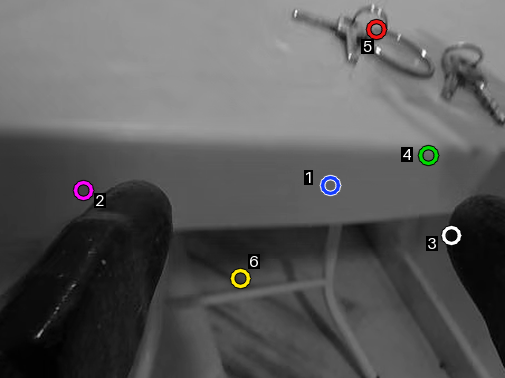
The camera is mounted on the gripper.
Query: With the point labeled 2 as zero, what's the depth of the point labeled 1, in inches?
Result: 1.3
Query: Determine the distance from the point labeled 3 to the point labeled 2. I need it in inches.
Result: 3.8
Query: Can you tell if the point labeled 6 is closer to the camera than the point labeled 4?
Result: no
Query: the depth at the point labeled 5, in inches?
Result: 9.8
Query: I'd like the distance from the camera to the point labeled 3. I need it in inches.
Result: 3.9
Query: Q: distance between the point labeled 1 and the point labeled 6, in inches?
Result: 33.5
